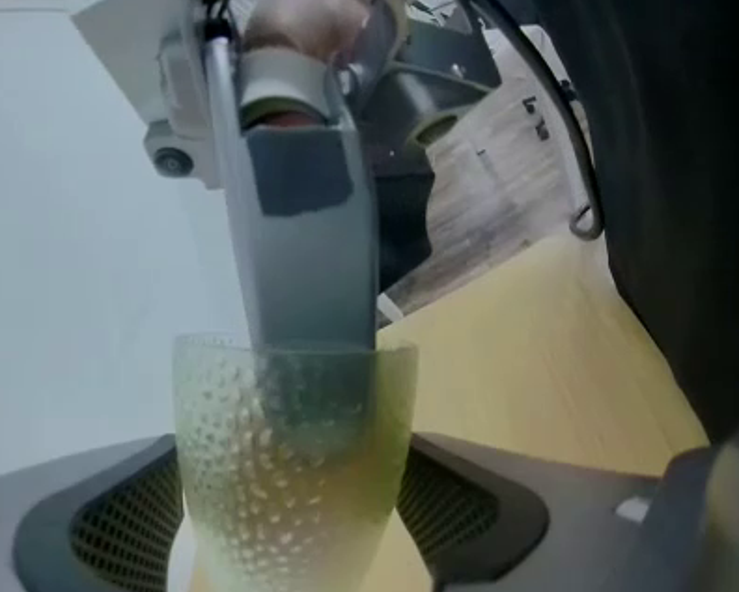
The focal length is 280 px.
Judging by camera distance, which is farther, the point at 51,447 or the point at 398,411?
the point at 51,447

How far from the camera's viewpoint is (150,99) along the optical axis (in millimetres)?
74

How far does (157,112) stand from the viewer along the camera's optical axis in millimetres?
80

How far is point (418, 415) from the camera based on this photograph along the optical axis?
301 millimetres

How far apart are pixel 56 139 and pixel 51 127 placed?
0.143 ft

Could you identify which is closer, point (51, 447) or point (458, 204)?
point (51, 447)

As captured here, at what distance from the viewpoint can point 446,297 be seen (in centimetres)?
37.1

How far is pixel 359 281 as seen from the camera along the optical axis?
0.06 m

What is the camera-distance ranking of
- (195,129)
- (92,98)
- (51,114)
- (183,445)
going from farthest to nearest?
1. (92,98)
2. (51,114)
3. (195,129)
4. (183,445)

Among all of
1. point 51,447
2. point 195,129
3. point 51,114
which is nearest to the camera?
point 195,129

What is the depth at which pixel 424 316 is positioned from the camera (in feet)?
1.23

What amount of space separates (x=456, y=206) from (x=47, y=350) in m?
1.94

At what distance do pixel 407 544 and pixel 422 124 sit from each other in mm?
311

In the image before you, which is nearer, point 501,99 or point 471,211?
point 471,211

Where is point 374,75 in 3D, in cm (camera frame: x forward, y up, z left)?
(8.6, 7.6, -0.6)

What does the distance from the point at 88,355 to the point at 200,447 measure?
17.81 inches

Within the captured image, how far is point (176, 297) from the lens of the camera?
1.620 feet

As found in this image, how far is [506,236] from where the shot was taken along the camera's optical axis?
1.55m

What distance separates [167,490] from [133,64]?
0.449ft

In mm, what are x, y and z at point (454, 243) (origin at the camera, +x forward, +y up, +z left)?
(1668, 298, -496)

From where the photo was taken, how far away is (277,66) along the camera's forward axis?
0.199 ft

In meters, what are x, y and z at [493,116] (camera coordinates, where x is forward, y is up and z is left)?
(1.909, 1.284, -0.971)

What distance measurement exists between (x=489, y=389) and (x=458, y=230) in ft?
5.07
